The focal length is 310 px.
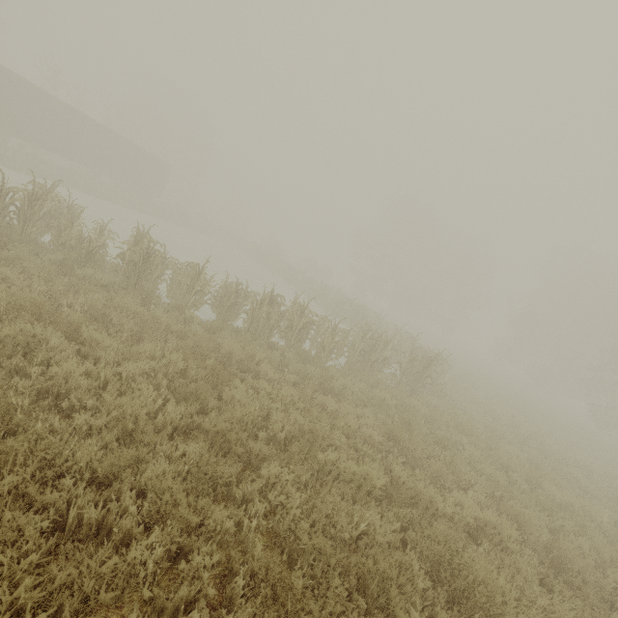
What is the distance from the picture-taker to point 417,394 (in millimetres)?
11539

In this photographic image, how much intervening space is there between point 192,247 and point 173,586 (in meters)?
25.8

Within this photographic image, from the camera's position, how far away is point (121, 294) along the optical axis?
668 centimetres

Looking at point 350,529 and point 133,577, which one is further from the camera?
point 350,529

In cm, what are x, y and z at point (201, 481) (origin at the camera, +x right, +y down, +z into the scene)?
(-127, 204, 366)

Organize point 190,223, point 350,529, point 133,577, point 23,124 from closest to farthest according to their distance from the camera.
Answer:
point 133,577 → point 350,529 → point 23,124 → point 190,223

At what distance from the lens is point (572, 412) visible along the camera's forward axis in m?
31.2

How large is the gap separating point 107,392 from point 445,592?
5.07 metres

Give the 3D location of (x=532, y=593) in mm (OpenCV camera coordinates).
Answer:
(2970, 3778, 4105)

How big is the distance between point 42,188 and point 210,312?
20.2 ft

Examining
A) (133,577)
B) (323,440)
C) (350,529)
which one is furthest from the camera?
(323,440)

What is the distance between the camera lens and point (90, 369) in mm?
4688

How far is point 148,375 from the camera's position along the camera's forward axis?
5469mm

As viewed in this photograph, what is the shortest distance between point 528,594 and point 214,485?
4.42 m

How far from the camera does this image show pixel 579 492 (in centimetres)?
983

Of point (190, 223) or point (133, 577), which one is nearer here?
point (133, 577)

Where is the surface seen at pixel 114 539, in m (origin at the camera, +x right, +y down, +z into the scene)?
(-1.73, 2.04, 2.74)

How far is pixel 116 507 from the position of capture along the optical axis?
2885 mm

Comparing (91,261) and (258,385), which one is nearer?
(258,385)

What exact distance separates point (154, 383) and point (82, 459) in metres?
2.06

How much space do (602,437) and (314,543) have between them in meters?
32.2

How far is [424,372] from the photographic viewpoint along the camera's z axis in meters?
12.4
